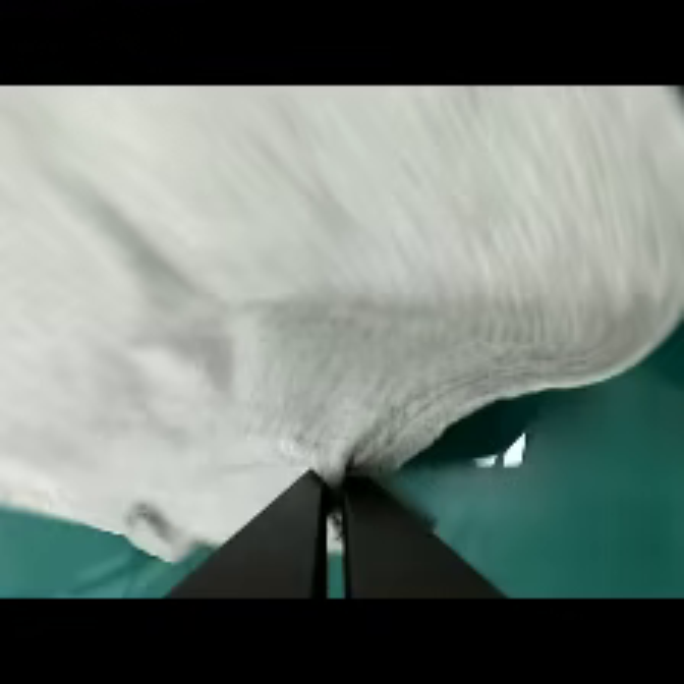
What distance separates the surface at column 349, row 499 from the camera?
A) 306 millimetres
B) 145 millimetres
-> B)
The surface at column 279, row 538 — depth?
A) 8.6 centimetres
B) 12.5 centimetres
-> B)
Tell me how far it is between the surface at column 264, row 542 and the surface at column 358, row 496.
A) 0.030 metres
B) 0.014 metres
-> A)
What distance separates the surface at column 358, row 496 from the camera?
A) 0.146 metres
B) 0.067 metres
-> A)
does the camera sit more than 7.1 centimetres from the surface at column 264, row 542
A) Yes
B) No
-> A)
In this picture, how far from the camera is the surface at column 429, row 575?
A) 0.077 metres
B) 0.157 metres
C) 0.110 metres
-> C)
